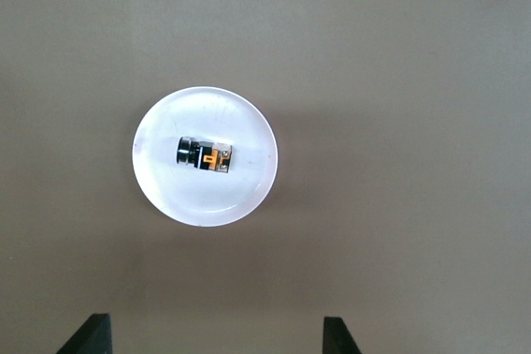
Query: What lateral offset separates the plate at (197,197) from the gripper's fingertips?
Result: Left: 5.0 cm.
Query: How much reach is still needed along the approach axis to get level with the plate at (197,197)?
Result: 34.0 cm.
